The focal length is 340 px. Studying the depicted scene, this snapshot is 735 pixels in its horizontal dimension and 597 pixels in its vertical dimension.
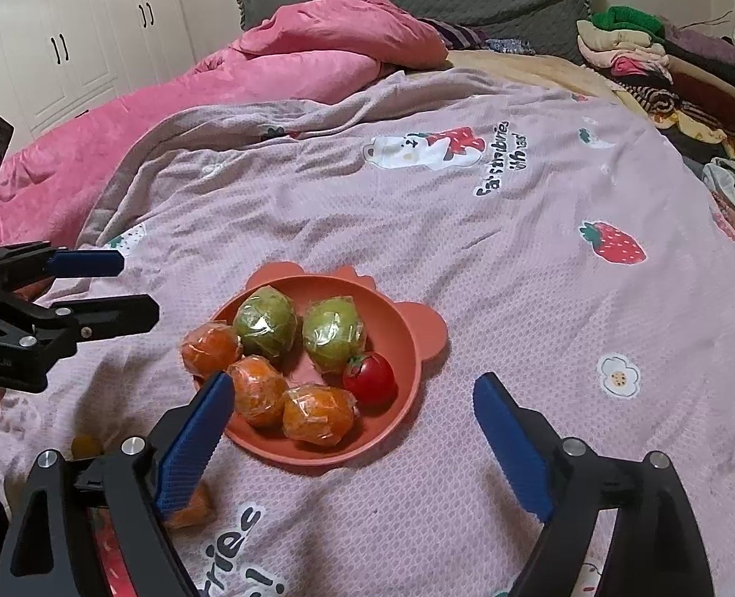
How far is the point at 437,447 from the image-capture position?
0.167 metres

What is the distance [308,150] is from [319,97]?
244mm

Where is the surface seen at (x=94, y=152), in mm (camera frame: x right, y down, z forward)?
(-395, -210, 339)

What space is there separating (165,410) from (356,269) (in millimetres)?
180

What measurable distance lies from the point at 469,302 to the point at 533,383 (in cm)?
7.5

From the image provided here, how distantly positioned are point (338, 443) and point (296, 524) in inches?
2.09

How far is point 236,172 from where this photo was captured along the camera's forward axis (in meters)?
0.393

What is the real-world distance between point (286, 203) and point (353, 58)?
0.593 m

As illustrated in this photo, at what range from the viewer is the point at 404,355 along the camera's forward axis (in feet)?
0.670

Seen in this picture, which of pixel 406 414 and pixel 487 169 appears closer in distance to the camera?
pixel 406 414

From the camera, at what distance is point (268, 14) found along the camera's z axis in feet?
4.833

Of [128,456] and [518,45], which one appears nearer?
[128,456]

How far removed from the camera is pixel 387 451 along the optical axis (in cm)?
17.1

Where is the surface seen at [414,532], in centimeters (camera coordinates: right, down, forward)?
(2.4, 11.5, 13.7)

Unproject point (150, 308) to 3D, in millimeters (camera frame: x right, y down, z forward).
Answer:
(-102, 6, 136)

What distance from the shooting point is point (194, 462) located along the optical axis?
77 mm

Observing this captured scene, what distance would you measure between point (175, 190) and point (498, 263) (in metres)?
0.395

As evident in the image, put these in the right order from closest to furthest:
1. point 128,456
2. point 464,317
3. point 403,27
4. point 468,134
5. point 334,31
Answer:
point 128,456
point 464,317
point 468,134
point 334,31
point 403,27

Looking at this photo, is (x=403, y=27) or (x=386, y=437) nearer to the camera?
(x=386, y=437)

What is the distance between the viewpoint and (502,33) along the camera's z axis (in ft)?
4.113

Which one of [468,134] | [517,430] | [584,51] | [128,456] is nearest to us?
[128,456]

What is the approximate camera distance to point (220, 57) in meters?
0.811

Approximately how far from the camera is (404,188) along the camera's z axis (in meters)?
0.337
